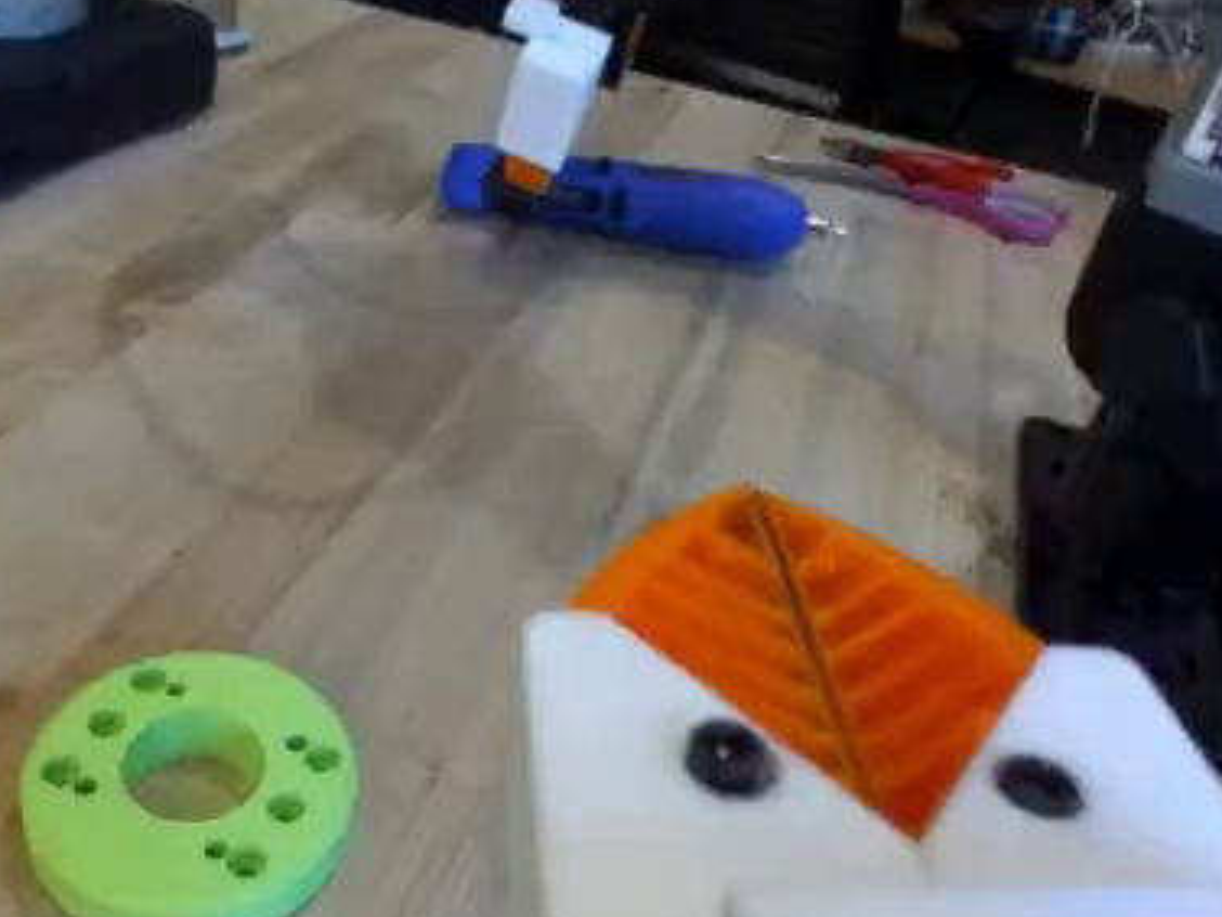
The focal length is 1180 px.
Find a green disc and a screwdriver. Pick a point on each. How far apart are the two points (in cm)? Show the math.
Green disc: at (170, 882), depth ≈ 29.2 cm
Screwdriver: at (706, 212), depth ≈ 64.4 cm
Difference across the image ≈ 31.5 cm
Depth difference = 64.4 - 29.2 = 35.2 cm
Distance = sqrt(difference across the image^2 + depth difference^2) = sqrt(31.5^2 + 35.2^2) = 47.2 cm
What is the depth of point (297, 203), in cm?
66.1
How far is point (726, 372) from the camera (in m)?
0.570
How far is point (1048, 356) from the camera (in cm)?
62.8
